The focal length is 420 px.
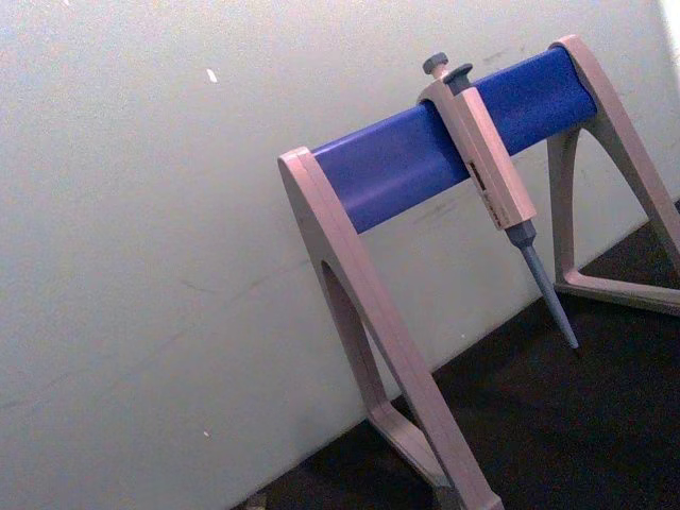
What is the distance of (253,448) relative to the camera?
1.301 feet

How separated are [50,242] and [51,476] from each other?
7.77 inches

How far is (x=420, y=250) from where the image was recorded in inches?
16.41

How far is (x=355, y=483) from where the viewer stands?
32.4cm

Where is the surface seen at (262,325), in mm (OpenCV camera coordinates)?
(-72, 70, 383)

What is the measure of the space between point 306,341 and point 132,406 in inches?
6.29

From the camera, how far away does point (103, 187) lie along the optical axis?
1.065 ft

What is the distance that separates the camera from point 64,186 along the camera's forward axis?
0.316 m

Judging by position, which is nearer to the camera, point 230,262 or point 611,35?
point 230,262

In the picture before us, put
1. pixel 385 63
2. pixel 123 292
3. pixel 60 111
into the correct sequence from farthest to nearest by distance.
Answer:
pixel 385 63 → pixel 123 292 → pixel 60 111

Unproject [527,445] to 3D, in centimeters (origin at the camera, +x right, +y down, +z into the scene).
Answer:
(12.0, 12.7, 26.9)

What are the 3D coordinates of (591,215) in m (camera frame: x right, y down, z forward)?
(0.289, -0.039, 0.482)

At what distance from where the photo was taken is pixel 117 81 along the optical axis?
31.6cm

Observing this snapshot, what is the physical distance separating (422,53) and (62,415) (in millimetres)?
446

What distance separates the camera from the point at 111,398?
1.152 feet

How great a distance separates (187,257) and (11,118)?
6.20 inches

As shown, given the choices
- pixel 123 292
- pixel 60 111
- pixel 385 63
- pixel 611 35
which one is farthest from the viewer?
pixel 611 35

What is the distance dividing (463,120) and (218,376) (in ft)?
0.983

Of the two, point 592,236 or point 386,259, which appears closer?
point 386,259

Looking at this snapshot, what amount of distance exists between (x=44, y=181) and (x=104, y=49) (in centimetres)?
10.8

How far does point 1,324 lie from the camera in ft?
1.039

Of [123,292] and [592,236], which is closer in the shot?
[123,292]

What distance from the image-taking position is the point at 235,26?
0.335 meters
